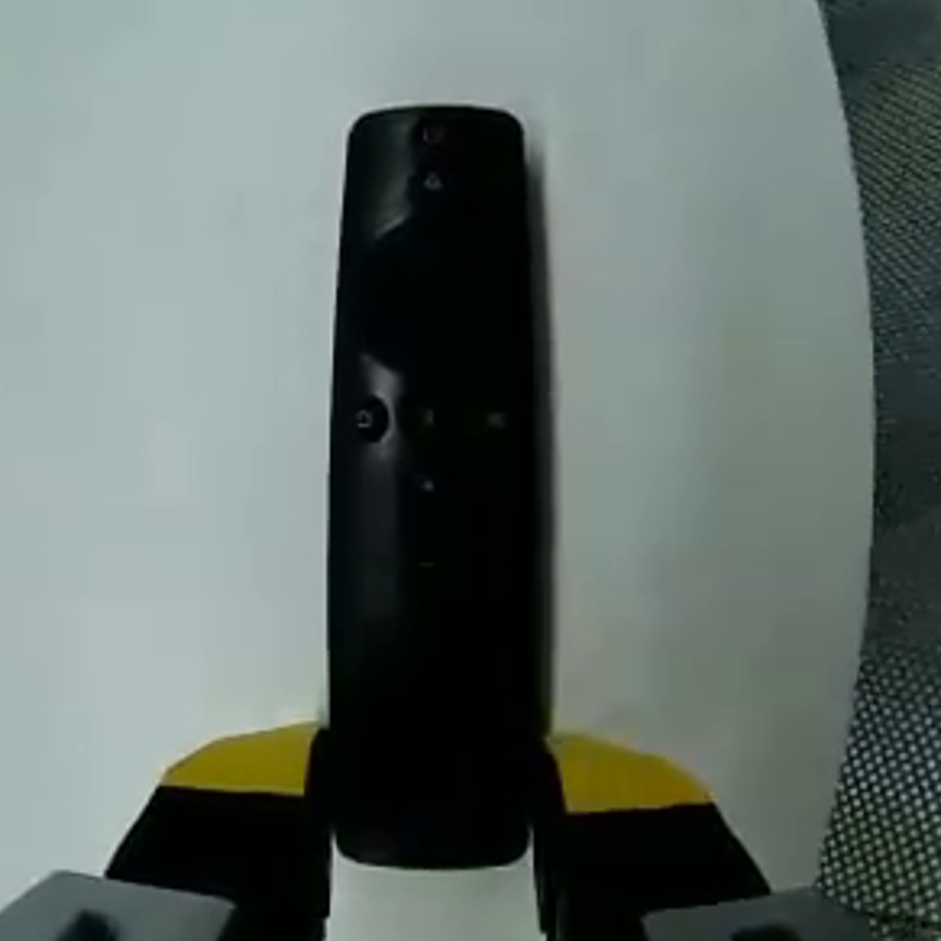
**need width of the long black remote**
3.8 cm, roughly.

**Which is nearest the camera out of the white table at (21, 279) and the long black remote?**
The long black remote, I think.

